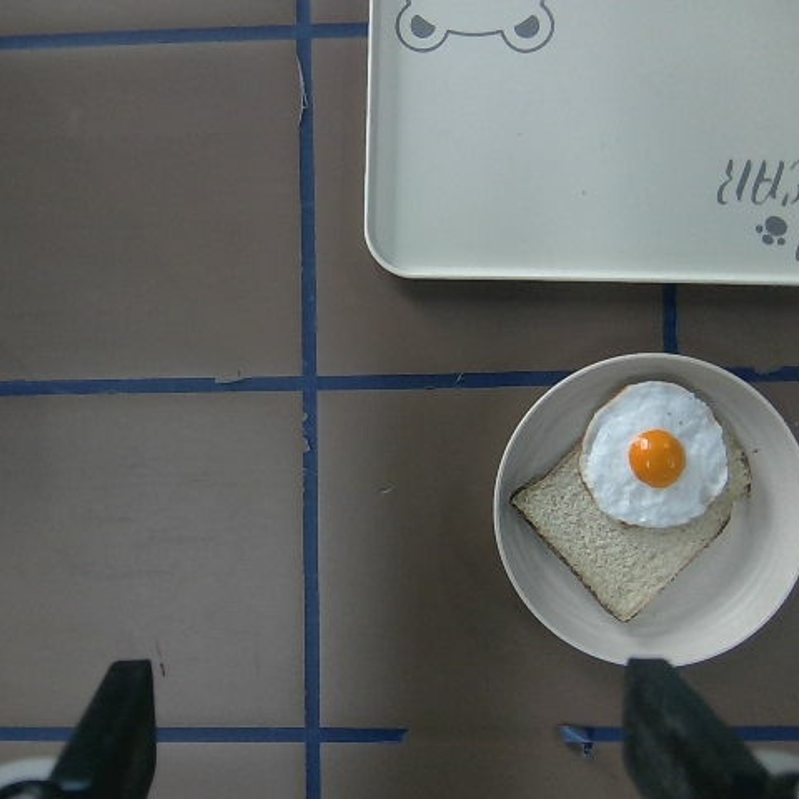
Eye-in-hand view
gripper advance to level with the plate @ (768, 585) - 324 mm
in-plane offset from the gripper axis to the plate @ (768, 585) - Right by 269 mm, then down by 96 mm
